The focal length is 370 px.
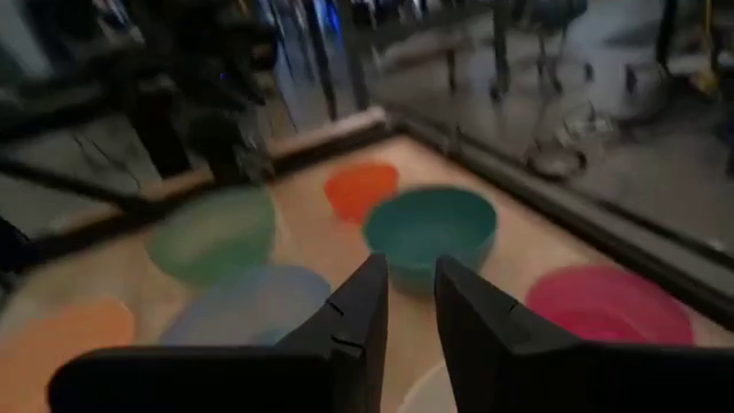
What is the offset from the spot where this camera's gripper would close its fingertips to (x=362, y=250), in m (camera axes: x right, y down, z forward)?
(-0.019, 0.037, 0.393)

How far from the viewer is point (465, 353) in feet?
0.252

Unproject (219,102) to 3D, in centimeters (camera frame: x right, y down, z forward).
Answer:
(-17.0, -12.1, 42.3)

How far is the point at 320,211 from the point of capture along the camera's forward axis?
602 mm

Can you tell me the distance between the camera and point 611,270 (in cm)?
34.4

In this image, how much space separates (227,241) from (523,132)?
2.216 m

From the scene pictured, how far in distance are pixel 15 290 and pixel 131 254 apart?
17.3cm

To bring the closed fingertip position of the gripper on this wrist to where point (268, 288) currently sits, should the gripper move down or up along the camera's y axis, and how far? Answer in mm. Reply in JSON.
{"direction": "down", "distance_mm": 66}

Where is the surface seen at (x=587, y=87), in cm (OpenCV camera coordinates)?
(157.5, -87.9, 267.7)

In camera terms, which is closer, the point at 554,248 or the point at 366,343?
the point at 366,343

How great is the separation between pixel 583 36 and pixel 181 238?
3.796m

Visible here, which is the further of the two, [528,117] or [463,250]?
[528,117]

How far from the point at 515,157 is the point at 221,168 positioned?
1810 millimetres

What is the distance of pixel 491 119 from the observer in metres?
2.608

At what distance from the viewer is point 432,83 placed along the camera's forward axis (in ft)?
11.611

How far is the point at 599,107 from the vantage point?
235.6 centimetres

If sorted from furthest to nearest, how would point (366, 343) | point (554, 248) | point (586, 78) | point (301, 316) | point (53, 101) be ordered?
point (586, 78)
point (53, 101)
point (554, 248)
point (301, 316)
point (366, 343)

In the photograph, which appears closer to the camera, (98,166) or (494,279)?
(494,279)

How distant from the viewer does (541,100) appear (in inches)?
106.83

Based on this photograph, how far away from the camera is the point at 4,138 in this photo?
79.0cm

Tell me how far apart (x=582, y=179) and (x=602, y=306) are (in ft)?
5.477

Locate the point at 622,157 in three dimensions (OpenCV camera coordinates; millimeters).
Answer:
(1283, -263, 1882)

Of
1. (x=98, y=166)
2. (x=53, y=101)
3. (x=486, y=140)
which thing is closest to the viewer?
(x=53, y=101)

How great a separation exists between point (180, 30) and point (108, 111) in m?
0.615

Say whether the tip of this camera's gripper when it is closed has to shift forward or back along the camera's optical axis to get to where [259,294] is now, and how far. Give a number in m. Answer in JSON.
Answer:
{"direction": "forward", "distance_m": 0.291}

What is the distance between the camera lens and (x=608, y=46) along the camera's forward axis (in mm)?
3101

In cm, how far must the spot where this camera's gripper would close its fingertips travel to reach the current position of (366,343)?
4.8
